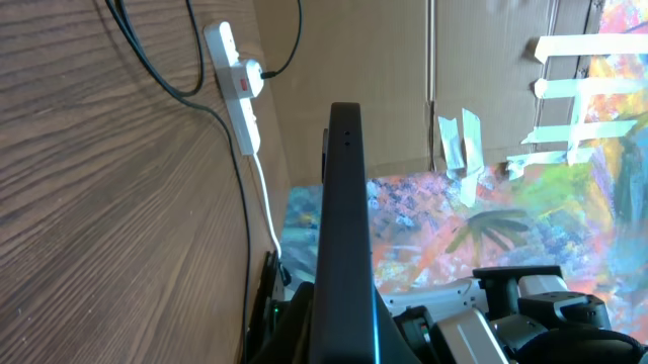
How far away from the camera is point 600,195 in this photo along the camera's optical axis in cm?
110.0

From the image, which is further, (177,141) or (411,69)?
(411,69)

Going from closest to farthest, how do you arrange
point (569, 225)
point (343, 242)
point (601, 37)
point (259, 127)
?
point (343, 242), point (259, 127), point (601, 37), point (569, 225)

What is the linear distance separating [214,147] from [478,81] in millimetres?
779

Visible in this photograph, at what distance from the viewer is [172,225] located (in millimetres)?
315

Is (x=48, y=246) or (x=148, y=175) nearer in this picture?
(x=48, y=246)

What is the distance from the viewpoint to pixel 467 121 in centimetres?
96.5

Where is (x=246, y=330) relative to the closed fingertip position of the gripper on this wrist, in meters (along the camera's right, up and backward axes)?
(-0.112, -0.179, -0.376)

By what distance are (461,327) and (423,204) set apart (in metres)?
0.968

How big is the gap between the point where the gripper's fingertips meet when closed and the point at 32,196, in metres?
0.180

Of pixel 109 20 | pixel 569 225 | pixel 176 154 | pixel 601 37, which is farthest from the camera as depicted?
pixel 569 225

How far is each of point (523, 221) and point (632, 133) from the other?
1.326 ft

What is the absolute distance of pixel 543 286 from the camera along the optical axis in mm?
443

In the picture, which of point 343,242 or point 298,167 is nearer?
point 343,242

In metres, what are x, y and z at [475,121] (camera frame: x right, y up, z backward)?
(0.444, 0.179, -0.967)

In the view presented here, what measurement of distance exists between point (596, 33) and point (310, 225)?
38.46 inches

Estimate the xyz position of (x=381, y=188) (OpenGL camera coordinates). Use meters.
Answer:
(0.183, -0.020, -1.071)

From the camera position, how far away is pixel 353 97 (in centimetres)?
92.0

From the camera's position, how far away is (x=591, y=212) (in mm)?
1133

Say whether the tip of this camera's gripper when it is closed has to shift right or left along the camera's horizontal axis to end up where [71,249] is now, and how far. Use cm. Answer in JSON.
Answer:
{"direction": "left", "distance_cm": 15.3}

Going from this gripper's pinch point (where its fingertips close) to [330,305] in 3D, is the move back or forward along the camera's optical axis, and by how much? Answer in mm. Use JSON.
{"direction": "back", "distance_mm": 30}

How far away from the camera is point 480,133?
0.984 m

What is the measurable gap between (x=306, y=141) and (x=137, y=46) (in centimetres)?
70.3

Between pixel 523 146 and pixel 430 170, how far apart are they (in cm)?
29.2

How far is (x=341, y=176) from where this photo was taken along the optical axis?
93 millimetres

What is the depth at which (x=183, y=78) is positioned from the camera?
1.241 feet

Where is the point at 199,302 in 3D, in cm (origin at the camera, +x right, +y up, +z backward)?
(-13.4, -12.9, -35.0)
